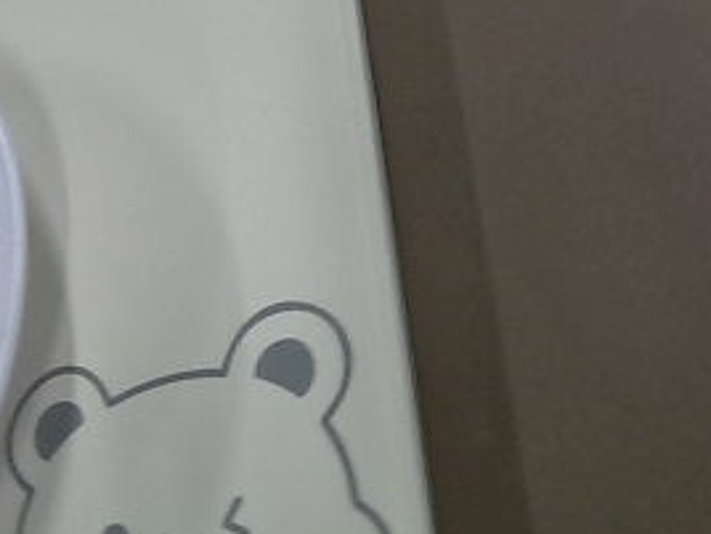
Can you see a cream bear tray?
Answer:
yes
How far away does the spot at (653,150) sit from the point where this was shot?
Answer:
11.1 in
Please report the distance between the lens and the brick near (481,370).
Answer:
no brick in this image
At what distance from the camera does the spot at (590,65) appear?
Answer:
11.6 in
